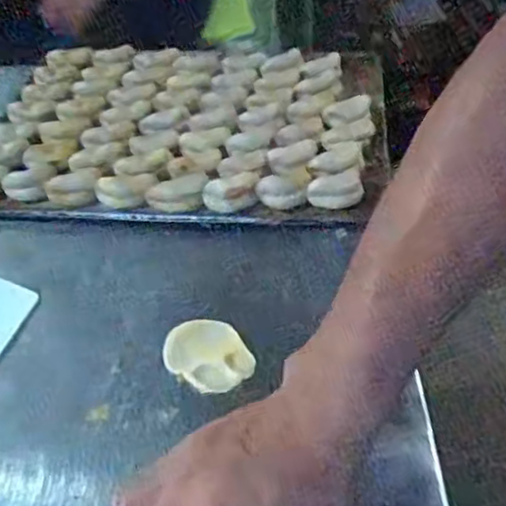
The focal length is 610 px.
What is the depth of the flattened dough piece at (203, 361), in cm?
45.7
